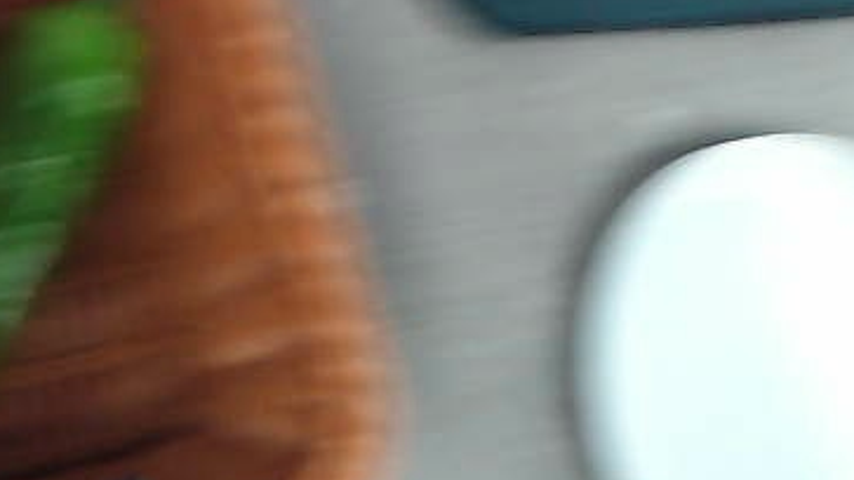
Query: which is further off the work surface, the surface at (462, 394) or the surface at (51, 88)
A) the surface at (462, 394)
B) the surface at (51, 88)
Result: B
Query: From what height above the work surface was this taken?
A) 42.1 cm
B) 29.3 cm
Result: B
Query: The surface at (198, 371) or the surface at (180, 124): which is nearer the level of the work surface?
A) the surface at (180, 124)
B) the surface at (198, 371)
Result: B
